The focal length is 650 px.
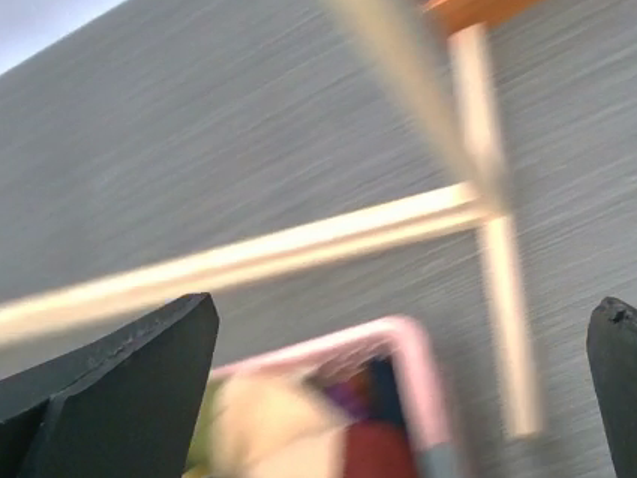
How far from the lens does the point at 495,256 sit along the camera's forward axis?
14.32 inches

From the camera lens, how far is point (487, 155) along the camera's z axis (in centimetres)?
39.0

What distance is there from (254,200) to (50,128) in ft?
0.883

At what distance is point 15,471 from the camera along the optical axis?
3.19 inches

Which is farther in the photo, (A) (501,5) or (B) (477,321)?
(A) (501,5)

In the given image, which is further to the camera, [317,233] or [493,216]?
[317,233]

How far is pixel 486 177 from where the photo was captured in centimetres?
33.7

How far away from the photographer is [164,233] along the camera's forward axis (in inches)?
20.75

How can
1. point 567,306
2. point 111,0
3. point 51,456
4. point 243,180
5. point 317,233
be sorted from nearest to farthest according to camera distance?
point 51,456 < point 567,306 < point 317,233 < point 243,180 < point 111,0

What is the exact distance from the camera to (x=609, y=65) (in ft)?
1.293

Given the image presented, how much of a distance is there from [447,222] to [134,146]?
1.021ft

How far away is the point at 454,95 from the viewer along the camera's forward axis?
441 mm

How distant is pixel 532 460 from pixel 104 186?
1.371ft

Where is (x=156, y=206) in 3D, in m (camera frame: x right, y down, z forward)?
(-0.127, -0.027, 0.544)

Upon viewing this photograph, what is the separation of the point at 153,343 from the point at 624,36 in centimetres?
38.7

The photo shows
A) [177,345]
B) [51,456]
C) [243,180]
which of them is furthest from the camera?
[243,180]

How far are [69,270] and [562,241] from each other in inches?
15.66

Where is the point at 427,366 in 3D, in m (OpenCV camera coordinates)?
(0.052, 0.060, 0.301)

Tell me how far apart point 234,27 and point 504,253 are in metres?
0.342

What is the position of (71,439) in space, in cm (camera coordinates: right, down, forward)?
(-3.3, 2.7, 9.3)

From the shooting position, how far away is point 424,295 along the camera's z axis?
39.9 centimetres

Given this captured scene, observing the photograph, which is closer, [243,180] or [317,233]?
[317,233]

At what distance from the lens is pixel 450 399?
14.47 inches
